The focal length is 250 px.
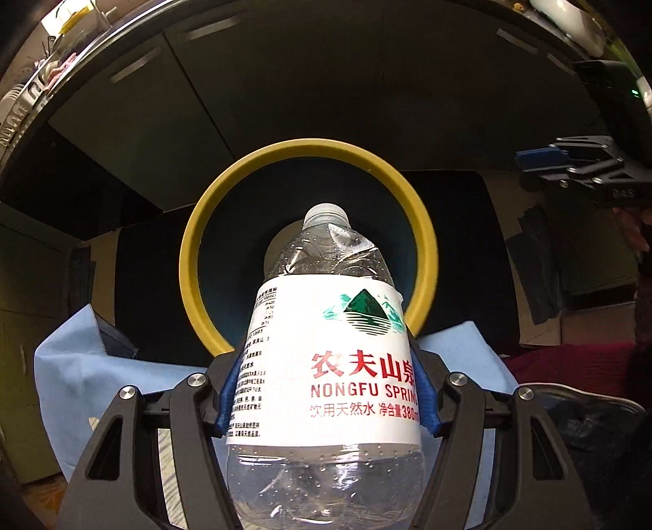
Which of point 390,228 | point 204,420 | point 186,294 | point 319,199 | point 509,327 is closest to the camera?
point 204,420

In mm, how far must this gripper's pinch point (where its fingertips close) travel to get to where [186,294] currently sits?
158

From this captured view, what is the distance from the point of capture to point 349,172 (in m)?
0.247

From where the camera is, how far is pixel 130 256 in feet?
3.003

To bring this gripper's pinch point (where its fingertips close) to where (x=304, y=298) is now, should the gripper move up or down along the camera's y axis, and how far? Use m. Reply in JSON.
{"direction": "up", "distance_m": 0.024}

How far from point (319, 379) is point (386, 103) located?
2.158 feet

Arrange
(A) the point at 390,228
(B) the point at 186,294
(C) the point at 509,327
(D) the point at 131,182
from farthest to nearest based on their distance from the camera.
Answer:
(C) the point at 509,327 → (D) the point at 131,182 → (A) the point at 390,228 → (B) the point at 186,294

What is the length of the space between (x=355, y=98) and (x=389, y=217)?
432mm

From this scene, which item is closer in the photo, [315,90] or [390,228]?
[390,228]

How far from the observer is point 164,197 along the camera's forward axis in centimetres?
77.8

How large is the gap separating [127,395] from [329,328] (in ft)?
0.247

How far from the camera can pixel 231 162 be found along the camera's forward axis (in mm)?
685

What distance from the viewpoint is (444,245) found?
87.3 cm

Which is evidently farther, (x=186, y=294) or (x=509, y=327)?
(x=509, y=327)

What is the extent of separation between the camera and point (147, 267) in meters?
0.897

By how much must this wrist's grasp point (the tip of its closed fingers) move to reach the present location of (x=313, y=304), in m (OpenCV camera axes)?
(-0.003, -0.022, -0.040)

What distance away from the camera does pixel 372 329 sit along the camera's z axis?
8.6 cm

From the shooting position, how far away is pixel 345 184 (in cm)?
26.1

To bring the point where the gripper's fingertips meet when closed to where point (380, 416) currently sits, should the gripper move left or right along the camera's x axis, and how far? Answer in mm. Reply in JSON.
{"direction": "right", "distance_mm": 17}

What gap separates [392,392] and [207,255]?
231 millimetres

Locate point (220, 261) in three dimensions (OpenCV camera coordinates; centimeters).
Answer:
(-11.2, -0.8, 25.8)

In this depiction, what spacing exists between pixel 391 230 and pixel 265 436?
235mm

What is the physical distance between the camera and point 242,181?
0.246 m

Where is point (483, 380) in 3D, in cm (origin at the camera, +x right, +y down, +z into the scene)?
(13.2, 9.2, 16.1)

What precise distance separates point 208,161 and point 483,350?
0.782m

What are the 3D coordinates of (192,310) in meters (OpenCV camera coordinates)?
(-0.123, 0.039, 0.213)

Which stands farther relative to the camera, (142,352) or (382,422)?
(142,352)
